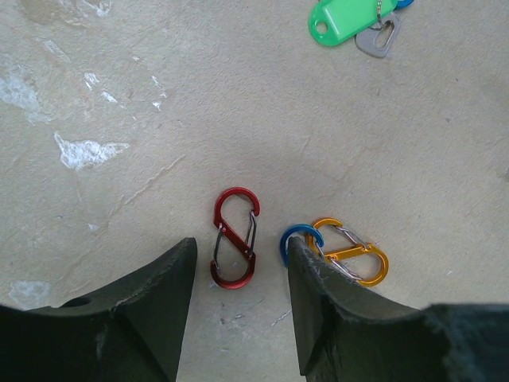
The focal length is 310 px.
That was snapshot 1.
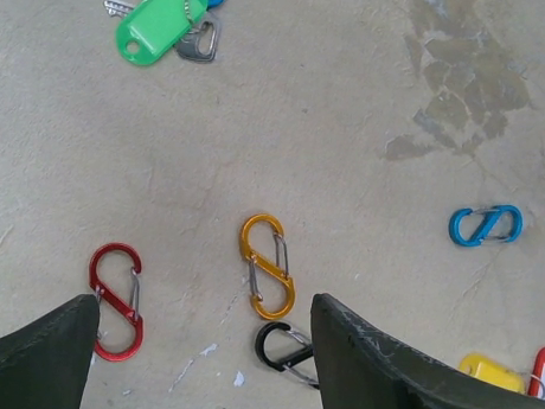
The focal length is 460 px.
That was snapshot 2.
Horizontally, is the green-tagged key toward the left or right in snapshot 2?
Left.
